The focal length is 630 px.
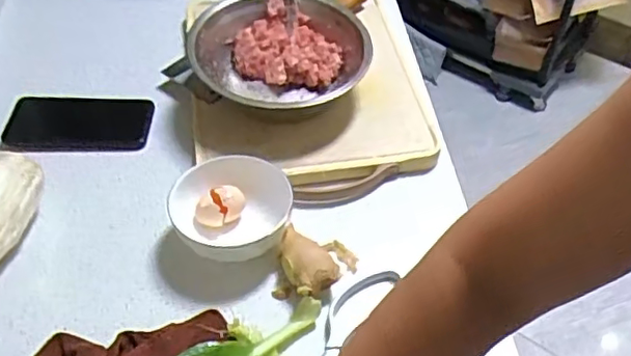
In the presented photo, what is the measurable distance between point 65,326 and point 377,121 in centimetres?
40.9

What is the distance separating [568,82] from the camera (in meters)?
2.159

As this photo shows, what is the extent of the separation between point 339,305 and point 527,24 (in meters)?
1.685

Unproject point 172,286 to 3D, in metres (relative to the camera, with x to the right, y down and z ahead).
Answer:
(-0.141, 0.108, 0.620)

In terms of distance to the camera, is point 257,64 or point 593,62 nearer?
point 257,64

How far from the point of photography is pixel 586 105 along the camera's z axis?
2167mm

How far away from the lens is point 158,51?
3.300ft

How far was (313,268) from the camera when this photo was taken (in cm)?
58.1

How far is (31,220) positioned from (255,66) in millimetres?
316

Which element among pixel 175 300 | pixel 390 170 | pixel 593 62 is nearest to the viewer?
pixel 175 300

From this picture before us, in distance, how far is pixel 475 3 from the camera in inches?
86.68

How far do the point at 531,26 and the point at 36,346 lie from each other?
1.846 m

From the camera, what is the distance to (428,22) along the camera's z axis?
2.135 metres

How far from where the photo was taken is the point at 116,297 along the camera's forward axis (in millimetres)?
616

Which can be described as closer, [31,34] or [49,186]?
[49,186]

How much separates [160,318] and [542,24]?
5.640 ft

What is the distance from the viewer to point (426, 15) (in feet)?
6.981

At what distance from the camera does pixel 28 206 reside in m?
0.651

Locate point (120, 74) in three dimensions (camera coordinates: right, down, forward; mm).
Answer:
(-309, -163, 1028)

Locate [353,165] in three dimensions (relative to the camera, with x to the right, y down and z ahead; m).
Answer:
(0.043, -0.013, 0.711)

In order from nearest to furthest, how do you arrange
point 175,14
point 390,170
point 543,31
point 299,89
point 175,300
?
point 175,300, point 390,170, point 299,89, point 175,14, point 543,31

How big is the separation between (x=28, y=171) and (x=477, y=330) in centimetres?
51.5

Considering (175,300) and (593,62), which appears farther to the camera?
(593,62)
